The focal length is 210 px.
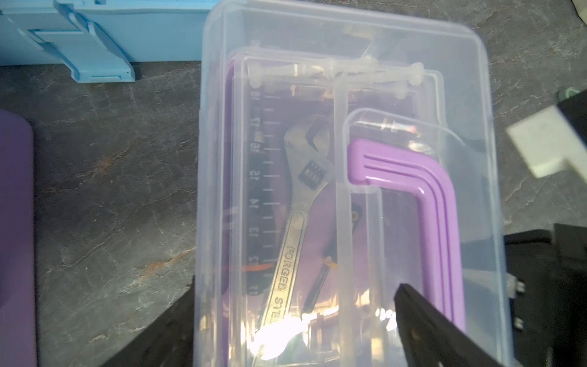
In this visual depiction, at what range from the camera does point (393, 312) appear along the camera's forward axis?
9.7 centimetres

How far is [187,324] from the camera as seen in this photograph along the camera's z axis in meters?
0.08

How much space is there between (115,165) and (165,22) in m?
0.13

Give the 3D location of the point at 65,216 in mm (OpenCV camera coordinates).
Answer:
(-203, 29, 181)

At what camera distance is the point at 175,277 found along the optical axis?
18.9 centimetres

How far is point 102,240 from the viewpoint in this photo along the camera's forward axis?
184mm

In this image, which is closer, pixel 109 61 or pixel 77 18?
pixel 77 18

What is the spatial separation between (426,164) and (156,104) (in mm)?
230

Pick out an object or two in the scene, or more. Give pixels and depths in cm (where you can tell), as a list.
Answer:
- purple handle [428, 196]: 8.5 cm
- steel wrench [295, 222]

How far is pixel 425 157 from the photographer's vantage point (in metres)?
0.09

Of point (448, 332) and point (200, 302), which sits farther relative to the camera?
point (200, 302)

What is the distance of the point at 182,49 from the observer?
0.608ft

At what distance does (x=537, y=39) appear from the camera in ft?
0.90

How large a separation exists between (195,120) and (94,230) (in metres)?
0.13

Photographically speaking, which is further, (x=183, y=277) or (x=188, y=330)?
(x=183, y=277)

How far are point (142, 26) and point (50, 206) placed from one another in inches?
6.56

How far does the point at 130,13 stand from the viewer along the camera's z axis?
14.2 cm

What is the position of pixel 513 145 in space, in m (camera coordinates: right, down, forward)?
(0.271, -0.042, 0.254)
